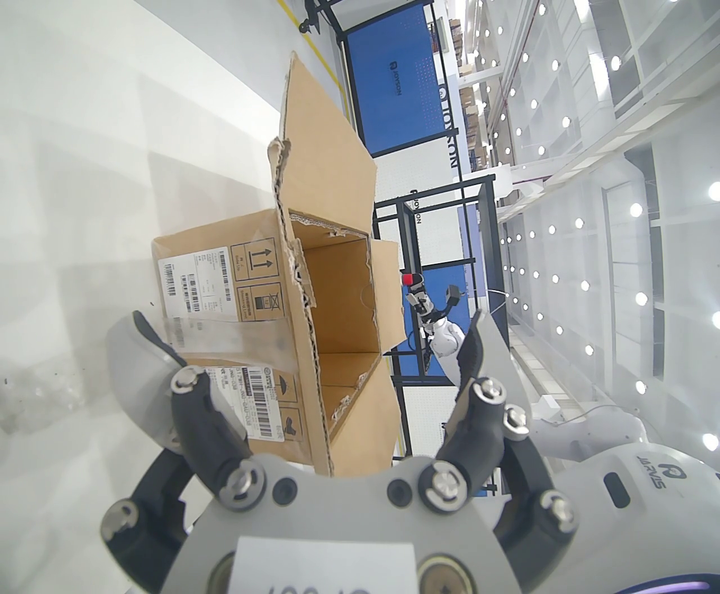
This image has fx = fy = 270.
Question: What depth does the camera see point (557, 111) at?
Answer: Approximately 3.978 m.

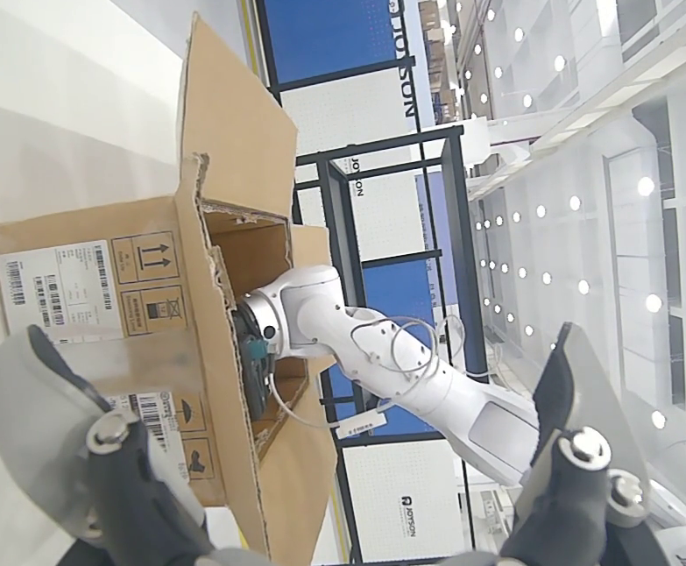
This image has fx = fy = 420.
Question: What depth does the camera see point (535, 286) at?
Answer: Approximately 6.058 m.

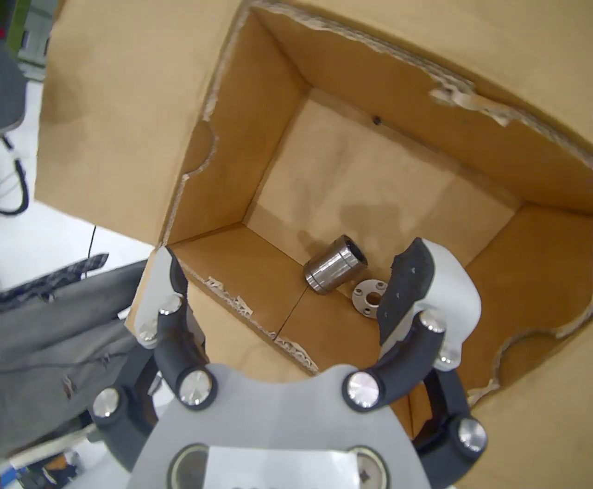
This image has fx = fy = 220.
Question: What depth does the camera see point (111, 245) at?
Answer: Approximately 1.388 m.

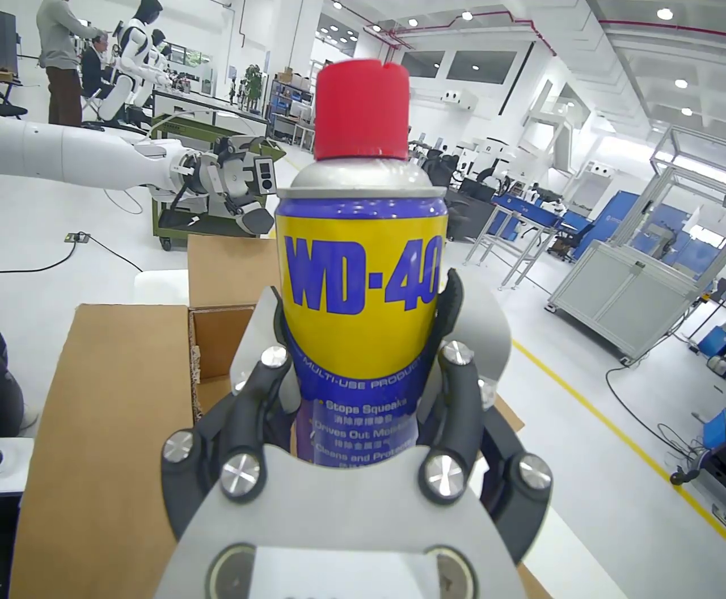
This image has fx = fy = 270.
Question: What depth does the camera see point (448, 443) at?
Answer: Approximately 0.062 m.

